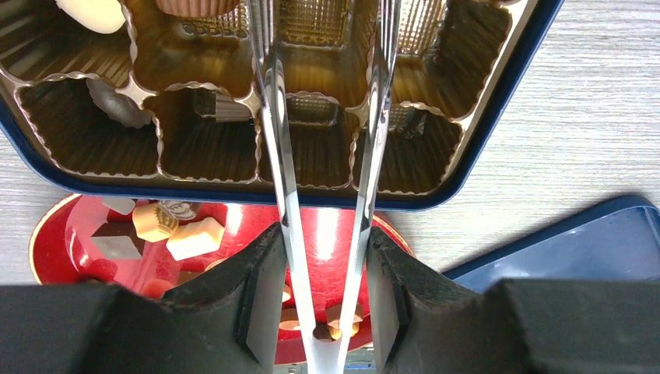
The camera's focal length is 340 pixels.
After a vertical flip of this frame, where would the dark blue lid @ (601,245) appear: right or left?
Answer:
right
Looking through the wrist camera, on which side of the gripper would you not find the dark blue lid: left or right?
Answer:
left
